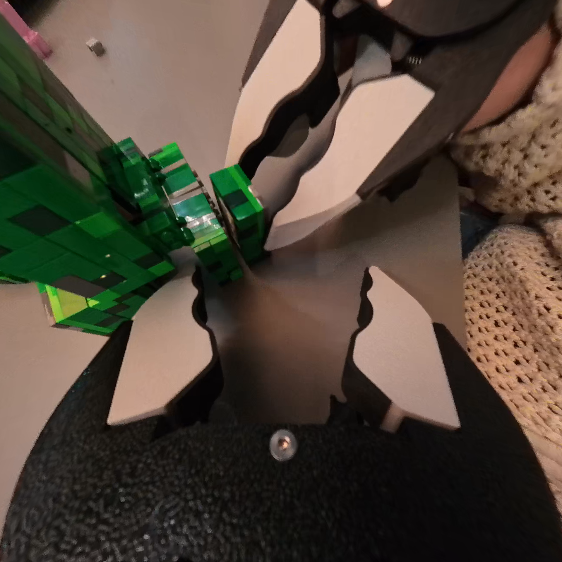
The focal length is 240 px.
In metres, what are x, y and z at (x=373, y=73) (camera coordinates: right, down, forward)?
(0.041, -0.093, 0.105)

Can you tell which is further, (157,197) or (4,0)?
(4,0)

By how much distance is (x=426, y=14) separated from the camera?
0.078m

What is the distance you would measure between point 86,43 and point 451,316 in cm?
37.7

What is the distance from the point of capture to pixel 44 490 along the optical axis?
0.046m

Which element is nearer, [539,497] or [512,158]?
[539,497]

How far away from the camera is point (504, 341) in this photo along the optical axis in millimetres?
164

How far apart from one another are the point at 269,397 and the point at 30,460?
9.5cm

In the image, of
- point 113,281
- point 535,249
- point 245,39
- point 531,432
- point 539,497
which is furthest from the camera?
point 245,39

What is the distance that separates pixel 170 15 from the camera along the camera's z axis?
0.240 meters

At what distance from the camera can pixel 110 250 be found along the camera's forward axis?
0.077 metres

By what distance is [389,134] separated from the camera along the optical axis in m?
0.090

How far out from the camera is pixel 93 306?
3.79 inches

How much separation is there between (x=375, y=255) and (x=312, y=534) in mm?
138

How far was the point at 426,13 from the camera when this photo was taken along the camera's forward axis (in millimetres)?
77

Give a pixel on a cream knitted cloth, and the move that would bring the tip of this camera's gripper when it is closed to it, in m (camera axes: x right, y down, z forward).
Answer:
[510,334], offset (0.158, 0.046, 0.019)

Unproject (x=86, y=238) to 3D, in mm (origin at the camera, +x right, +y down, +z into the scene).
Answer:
(-57, -13, 69)

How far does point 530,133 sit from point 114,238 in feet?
0.664
